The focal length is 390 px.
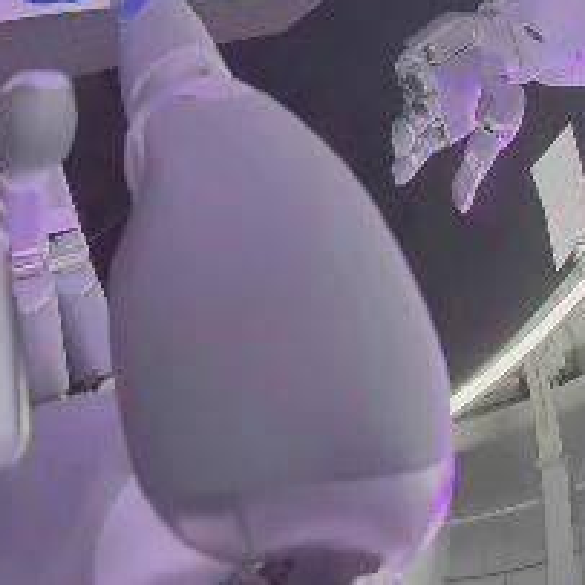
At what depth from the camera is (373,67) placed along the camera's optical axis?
1.013 meters

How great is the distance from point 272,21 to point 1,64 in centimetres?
48.8

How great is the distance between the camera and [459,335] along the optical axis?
127.5 centimetres

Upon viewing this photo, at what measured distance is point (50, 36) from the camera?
16.3 centimetres

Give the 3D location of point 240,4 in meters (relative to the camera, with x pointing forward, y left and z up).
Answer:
(0.364, 0.042, 0.241)

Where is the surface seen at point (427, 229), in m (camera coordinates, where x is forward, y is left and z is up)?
(1.165, -0.404, 0.129)

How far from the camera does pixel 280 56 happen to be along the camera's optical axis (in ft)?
3.191

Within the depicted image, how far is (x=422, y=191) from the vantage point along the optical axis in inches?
44.58

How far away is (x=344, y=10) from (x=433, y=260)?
62.9 cm

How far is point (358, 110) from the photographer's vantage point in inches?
41.05

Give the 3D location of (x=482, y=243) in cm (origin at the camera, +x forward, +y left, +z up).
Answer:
(120.2, -59.6, 8.8)

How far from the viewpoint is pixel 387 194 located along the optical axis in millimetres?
1120

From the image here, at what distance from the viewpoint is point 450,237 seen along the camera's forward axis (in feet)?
3.880

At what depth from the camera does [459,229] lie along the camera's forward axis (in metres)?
1.179
